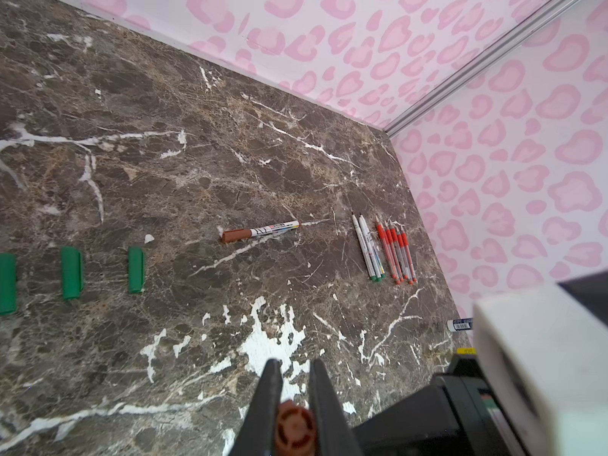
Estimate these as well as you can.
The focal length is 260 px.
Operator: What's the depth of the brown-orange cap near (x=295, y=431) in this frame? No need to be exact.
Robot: 0.07 m
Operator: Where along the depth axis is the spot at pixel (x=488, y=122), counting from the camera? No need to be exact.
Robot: 0.71 m
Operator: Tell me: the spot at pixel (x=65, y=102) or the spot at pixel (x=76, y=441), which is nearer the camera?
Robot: the spot at pixel (x=76, y=441)
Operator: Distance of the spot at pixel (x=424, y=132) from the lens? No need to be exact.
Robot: 0.82 m
